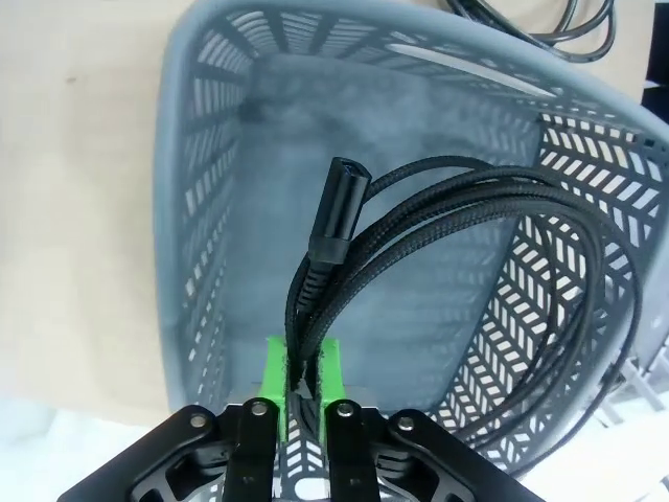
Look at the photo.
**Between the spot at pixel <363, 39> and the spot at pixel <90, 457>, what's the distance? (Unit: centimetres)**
147.7 centimetres

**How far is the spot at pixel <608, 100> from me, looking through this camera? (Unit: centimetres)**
10.6 centimetres

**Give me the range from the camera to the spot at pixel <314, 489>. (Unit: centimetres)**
25.3 centimetres

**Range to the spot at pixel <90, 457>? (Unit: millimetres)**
1016 millimetres

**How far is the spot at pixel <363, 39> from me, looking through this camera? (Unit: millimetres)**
123 millimetres

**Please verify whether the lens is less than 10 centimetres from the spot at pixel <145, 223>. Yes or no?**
No

